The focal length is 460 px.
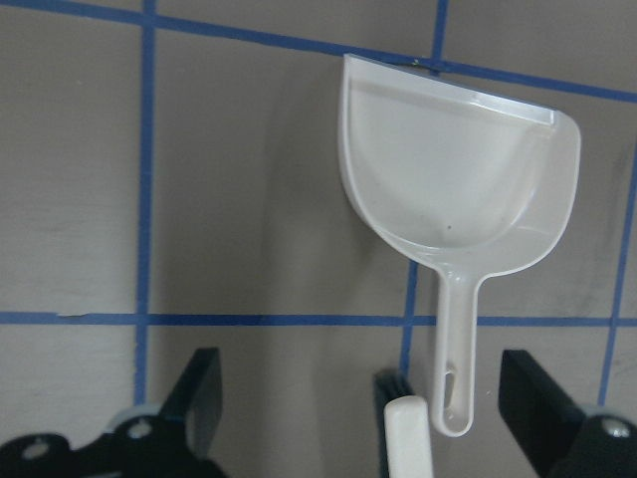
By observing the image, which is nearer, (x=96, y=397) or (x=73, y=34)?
(x=73, y=34)

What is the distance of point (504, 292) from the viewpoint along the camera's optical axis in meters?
0.459

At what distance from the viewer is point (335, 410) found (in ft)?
1.387

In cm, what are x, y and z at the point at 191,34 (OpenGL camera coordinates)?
(-10.5, 16.3, -36.7)

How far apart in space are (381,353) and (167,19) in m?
0.338

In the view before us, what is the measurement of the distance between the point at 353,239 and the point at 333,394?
143mm

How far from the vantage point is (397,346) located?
1.422ft

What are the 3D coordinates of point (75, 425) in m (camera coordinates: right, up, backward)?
(-0.200, -0.152, -0.371)

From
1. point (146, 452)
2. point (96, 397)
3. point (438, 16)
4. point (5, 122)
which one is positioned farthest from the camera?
point (438, 16)

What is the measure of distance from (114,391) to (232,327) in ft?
0.350

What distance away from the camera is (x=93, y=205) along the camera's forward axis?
0.361 metres

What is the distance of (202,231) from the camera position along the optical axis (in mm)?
383

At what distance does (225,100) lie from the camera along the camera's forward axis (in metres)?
0.378

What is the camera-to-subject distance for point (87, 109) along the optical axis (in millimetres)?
355

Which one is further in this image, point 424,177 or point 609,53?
point 609,53

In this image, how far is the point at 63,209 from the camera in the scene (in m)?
0.357

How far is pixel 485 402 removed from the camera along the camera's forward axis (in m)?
0.460

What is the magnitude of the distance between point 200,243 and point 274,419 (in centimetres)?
17.0

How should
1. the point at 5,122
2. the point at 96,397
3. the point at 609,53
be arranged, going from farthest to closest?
the point at 609,53, the point at 96,397, the point at 5,122

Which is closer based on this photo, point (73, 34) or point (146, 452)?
point (146, 452)

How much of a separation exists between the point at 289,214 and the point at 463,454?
29.6 centimetres

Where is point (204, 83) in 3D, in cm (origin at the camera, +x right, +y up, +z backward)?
(-9.6, 12.5, -37.3)

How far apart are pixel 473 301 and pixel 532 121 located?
18.6 centimetres
